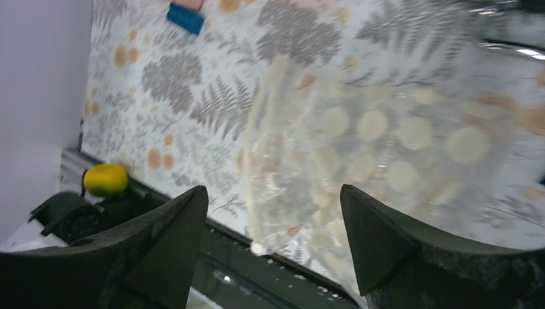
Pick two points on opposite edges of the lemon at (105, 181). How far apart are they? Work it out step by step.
Real span ~ 6.5 cm
Edge pixels: (105, 163), (105, 197)
Span in pixels = 197 - 163 = 34 px
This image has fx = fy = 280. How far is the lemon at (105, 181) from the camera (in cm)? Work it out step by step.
Distance from the camera = focal length * real span / span in pixels = 280 * 6.5 / 34 = 53.5 cm
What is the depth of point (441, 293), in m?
0.06
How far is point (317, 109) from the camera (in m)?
0.35
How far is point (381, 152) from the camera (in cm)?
31.4
